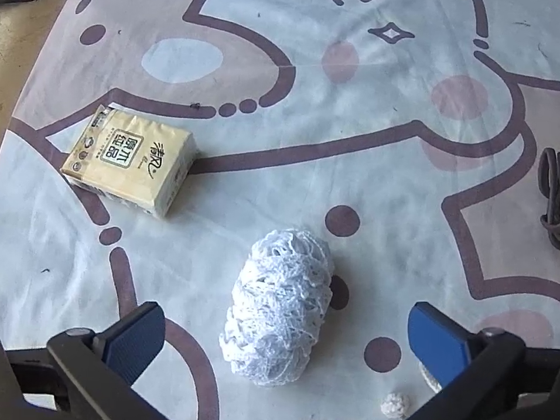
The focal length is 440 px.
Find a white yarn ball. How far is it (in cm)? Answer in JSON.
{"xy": [276, 312], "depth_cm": 20.6}
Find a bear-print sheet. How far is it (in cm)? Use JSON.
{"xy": [371, 66], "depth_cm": 31.4}
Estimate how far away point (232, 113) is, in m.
0.296
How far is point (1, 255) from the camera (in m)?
0.260
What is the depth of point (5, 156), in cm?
29.5
